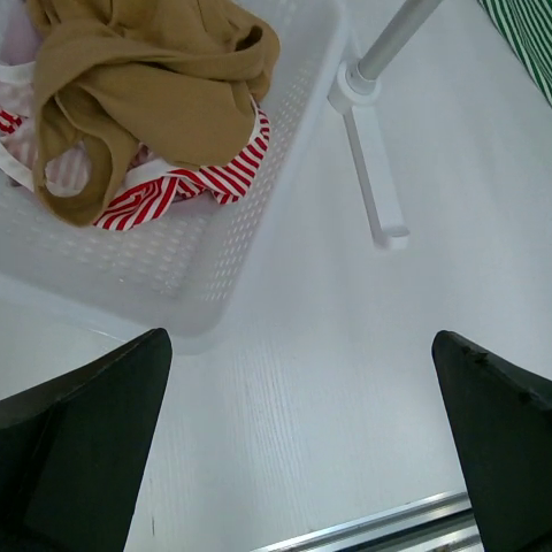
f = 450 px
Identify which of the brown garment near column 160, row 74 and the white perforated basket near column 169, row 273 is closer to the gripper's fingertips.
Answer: brown garment
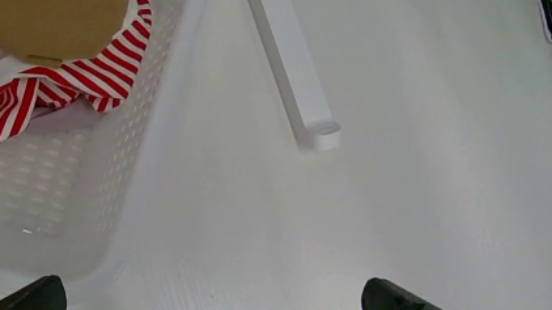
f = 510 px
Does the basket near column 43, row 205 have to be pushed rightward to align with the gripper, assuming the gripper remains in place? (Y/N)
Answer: Y
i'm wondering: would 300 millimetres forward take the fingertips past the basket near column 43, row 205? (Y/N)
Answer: Y
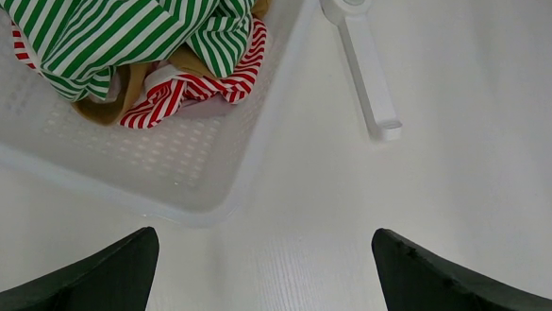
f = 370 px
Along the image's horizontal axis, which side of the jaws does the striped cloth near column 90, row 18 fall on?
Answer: left
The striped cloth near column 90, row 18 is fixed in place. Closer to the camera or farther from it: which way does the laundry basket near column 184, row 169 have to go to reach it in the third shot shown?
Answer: closer
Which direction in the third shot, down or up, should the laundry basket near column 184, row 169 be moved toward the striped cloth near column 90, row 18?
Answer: up
